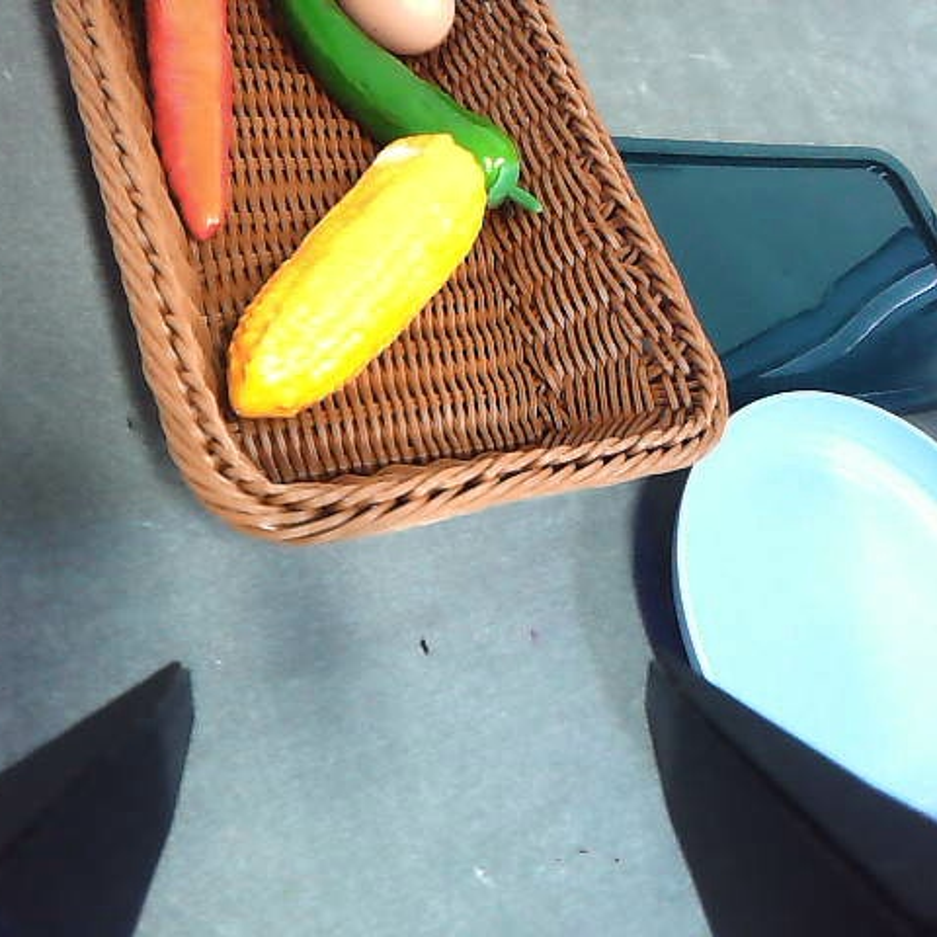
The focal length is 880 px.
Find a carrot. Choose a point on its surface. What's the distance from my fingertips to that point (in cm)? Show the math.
Where the fingertips would meet: pixel (429, 682), depth ≈ 12.3 cm
Carrot: pixel (188, 40), depth ≈ 31.3 cm
Ahead = object depth - fingertip depth = 31.3 - 12.3 = 19.0 cm
Right of the fingertips ≈ -8.3 cm
Down from the fingertips ≈ -18.1 cm
Total distance = sqrt(ahead^2 + right^2 + down^2) = sqrt(19.0^2 + (-8.3)^2 + (-18.1)^2) = 27.5 cm
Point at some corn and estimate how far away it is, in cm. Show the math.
Location: (389, 244)
Opposite edges: (304, 239), (404, 326)
Apparent span = sqrt((404 - 304)^2 + (326 - 239)^2) = 133 px
Actual span ≈ 4.4 cm
Depth = focal length * actual span / apparent span = 880 * 4.4 / 133 = 29.1 cm
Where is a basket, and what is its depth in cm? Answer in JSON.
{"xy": [557, 369], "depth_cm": 35.3}
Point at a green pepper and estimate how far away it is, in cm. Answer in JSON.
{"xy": [393, 102], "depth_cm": 35.6}
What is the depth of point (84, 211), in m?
0.329
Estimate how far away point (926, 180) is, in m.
0.552
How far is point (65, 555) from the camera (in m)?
0.277
